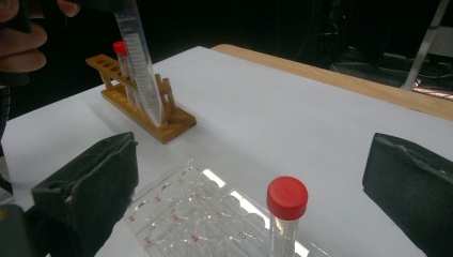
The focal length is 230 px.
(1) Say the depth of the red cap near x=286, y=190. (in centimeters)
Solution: 12.0 cm.
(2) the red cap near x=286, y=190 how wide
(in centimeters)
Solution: 2.0 cm.
